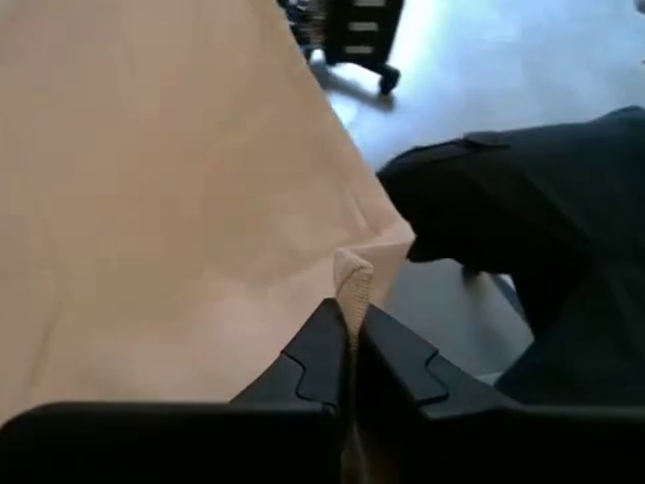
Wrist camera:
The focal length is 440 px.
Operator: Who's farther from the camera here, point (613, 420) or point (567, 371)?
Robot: point (567, 371)
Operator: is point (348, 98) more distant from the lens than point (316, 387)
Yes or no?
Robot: yes
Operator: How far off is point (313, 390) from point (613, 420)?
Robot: 0.036 m
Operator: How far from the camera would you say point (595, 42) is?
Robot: 1.951 m
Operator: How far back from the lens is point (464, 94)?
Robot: 1.642 m
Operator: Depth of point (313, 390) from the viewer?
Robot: 0.062 m
